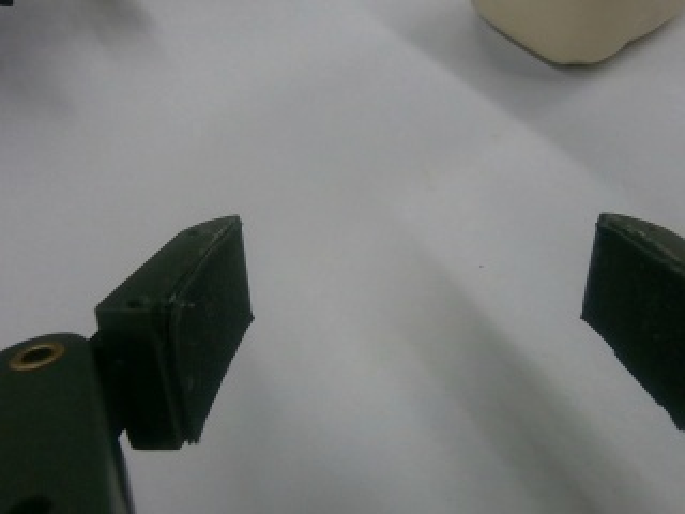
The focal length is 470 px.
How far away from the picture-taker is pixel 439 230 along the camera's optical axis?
16.7 centimetres

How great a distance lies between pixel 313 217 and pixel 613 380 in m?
0.118

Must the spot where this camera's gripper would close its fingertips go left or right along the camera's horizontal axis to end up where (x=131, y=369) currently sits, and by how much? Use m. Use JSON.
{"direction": "left", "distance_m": 0.051}

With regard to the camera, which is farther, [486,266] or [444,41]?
[444,41]

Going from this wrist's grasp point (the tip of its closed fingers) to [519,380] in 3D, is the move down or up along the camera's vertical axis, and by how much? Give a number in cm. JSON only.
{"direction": "down", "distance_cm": 3.0}

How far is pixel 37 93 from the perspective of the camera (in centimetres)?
28.4

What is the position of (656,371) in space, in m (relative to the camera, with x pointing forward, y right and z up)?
(0.078, 0.056, -0.021)

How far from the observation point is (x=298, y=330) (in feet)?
0.531

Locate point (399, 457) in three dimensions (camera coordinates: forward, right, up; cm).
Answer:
(13.2, 1.6, -5.7)

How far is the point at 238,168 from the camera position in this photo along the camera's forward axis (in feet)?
0.692

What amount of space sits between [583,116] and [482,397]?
0.388 feet

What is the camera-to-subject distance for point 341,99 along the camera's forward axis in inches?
8.53

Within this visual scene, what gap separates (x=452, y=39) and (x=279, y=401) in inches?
7.08

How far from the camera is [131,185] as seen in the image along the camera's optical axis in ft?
0.734

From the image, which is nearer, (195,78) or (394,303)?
(394,303)

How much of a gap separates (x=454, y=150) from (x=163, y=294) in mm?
140

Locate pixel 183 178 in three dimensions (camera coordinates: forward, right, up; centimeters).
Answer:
(21.6, -7.1, 3.5)

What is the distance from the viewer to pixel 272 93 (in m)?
0.231

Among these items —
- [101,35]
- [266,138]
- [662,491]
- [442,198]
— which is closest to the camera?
[662,491]

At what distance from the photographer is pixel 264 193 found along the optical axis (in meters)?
0.199

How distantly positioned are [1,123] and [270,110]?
0.165 meters

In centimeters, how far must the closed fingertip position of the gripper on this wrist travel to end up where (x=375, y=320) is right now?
4.8

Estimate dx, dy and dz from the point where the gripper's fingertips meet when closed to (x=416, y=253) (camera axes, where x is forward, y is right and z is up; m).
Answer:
(0.053, 0.007, 0.008)

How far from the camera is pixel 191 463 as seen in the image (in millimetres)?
149

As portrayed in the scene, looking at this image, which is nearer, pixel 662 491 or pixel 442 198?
pixel 662 491

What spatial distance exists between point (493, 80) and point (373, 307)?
0.382 ft

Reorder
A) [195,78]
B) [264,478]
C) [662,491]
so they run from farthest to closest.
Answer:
1. [195,78]
2. [264,478]
3. [662,491]
